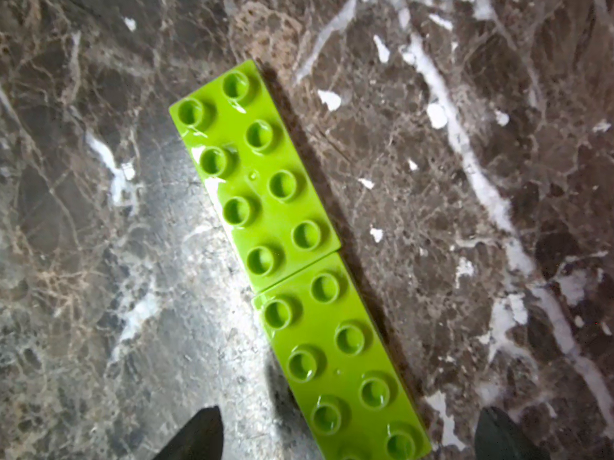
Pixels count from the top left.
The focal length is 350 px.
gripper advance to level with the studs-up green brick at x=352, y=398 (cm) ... 1.2
